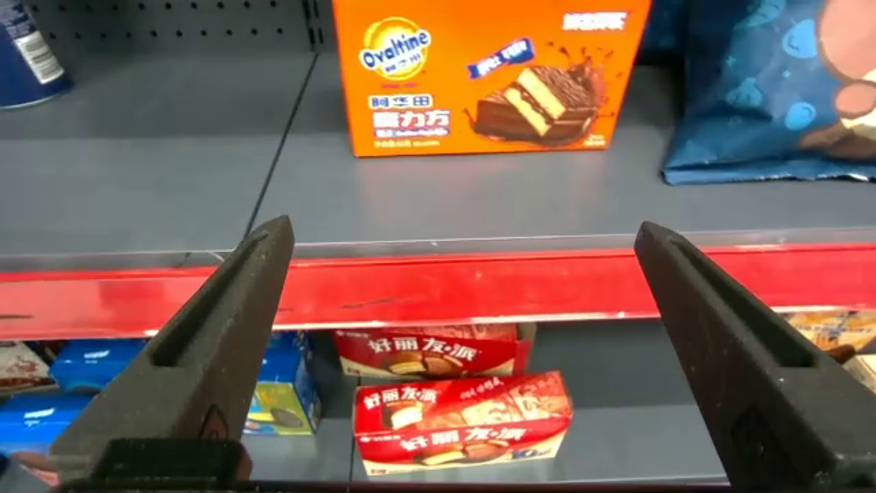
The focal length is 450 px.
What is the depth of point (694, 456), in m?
0.563
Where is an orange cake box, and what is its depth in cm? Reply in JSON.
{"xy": [487, 76], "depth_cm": 27.5}
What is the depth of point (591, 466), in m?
0.551
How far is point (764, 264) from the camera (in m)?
0.252
